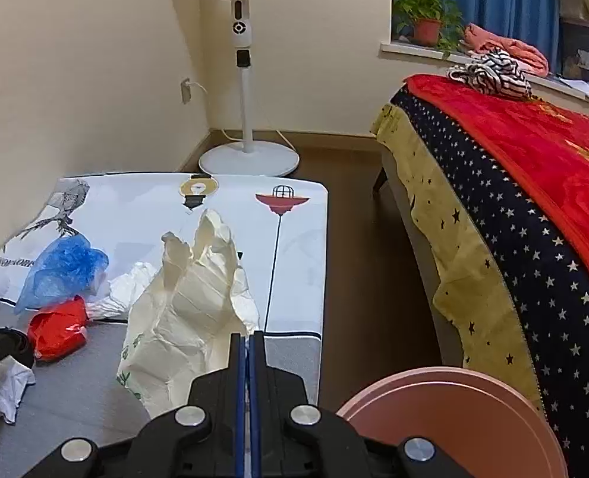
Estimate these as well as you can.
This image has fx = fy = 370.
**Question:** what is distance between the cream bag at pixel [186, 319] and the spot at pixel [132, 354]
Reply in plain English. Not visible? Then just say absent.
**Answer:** 3.3 centimeters or so.

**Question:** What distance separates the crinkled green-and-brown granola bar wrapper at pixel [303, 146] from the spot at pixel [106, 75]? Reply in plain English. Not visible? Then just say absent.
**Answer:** absent

